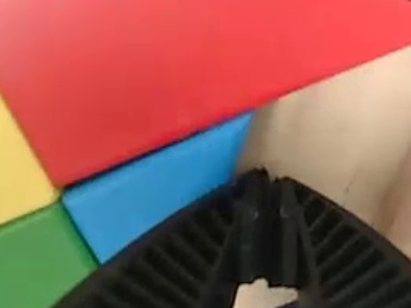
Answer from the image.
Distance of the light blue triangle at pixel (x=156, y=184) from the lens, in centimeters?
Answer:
11.4 centimeters.
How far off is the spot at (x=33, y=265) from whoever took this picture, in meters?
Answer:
0.122 meters.
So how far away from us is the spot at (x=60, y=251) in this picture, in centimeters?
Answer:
12.1 centimeters.
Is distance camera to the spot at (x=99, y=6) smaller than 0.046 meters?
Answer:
No.
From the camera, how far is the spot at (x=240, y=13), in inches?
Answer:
4.1 inches.
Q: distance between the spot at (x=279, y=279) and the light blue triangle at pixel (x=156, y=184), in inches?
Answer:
1.0 inches.
